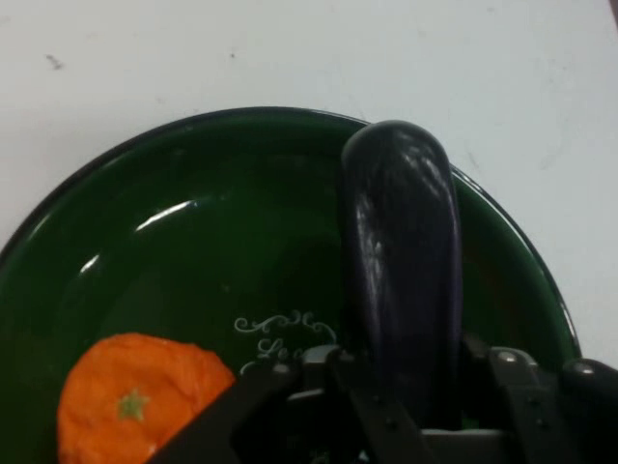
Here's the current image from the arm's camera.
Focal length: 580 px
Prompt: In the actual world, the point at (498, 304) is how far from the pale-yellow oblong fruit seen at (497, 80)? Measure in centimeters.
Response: Can't see any pale-yellow oblong fruit

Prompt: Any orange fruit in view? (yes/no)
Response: Yes

